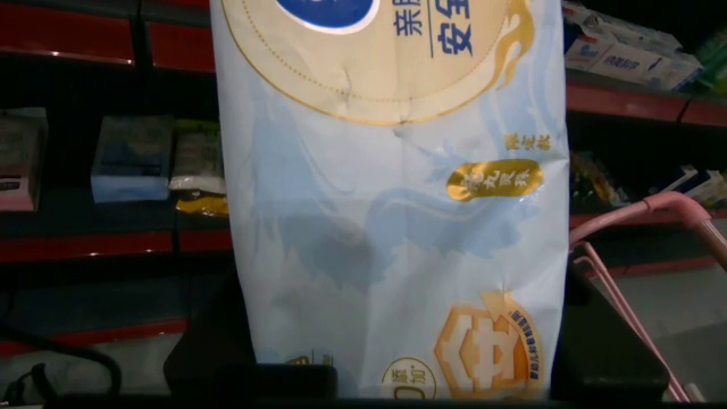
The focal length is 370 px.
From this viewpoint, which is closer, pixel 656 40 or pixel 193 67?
pixel 193 67

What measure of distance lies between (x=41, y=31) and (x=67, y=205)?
406mm

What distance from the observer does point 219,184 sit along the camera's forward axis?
0.693 metres

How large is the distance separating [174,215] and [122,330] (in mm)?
454

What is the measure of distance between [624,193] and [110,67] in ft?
4.393

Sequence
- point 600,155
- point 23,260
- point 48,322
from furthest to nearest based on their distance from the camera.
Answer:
point 600,155 → point 48,322 → point 23,260

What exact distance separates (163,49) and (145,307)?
0.801 metres

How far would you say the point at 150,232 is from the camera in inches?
25.58

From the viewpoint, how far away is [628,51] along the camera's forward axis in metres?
0.573

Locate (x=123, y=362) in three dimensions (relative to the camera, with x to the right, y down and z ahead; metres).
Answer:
(-0.598, 0.392, 0.934)

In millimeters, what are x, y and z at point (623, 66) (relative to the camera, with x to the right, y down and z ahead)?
(424, -228, 594)

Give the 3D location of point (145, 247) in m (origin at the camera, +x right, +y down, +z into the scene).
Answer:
(-0.379, 0.071, 0.655)

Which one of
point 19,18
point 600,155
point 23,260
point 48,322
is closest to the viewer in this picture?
point 19,18

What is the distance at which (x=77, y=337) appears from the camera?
2.908 feet

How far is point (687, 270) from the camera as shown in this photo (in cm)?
156.8

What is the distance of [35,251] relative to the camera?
600mm

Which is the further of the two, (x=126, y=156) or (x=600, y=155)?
(x=600, y=155)

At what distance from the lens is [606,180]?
1.162 meters

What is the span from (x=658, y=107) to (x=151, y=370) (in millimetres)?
1243

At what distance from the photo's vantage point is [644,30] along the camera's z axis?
2.049ft

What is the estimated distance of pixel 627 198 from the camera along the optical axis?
114.7cm

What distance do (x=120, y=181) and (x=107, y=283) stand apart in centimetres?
44.8

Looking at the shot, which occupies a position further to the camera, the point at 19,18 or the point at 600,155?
the point at 600,155
